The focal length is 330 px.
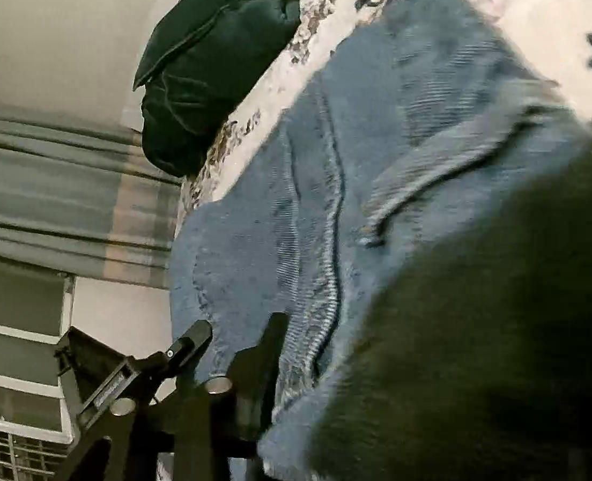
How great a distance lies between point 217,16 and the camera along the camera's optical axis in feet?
3.75

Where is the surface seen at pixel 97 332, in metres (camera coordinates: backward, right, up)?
(-1.667, -1.204, -0.534)

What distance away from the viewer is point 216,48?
4.020 feet

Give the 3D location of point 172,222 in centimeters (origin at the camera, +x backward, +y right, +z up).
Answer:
(-208.6, -82.3, 11.5)

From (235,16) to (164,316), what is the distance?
5.514 feet

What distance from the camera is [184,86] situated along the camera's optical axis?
1381 mm

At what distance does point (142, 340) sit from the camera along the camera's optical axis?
1.79 m

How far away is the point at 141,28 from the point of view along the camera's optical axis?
1.70 meters

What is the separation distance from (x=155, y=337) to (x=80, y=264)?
25.52 inches

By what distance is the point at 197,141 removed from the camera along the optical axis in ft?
5.27

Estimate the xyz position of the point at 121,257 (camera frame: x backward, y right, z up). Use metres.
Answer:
(-1.862, -1.098, -0.101)

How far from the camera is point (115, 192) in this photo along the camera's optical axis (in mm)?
1966

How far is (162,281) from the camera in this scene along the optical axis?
6.387ft

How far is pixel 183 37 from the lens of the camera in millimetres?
1273
